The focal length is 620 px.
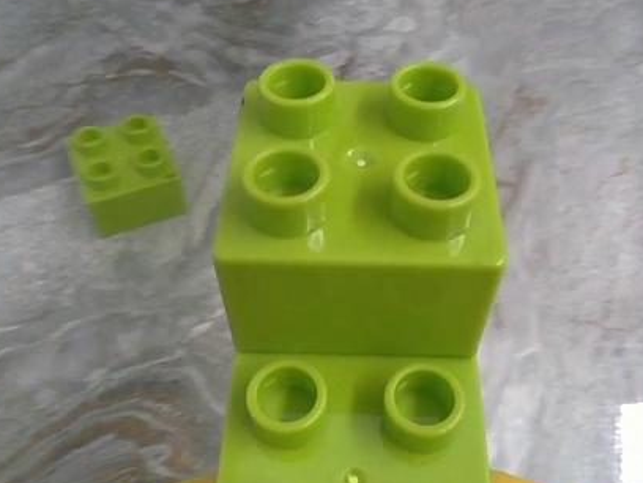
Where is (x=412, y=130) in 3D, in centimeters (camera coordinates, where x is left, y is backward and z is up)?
(-1.1, -7.5, 1.3)

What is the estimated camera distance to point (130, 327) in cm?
19.7

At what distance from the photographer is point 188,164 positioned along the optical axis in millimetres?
238

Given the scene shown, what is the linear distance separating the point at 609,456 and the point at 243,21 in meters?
0.234

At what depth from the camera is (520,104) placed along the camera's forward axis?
268 millimetres

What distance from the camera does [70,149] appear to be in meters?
0.214

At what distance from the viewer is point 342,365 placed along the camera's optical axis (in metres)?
0.078

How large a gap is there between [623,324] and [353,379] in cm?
16.3

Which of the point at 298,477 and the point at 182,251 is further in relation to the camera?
the point at 182,251

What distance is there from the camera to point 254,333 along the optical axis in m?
0.076

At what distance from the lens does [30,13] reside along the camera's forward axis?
0.937 feet

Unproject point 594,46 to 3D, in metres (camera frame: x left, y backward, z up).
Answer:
(-0.130, -0.295, 0.093)

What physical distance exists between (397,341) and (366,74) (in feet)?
0.706

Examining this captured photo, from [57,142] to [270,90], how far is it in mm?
190

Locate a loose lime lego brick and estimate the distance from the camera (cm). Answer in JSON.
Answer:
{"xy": [125, 175], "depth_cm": 20.8}

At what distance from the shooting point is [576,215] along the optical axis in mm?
233

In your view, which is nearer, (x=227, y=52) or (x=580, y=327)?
(x=580, y=327)

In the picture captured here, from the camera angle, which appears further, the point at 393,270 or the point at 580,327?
the point at 580,327
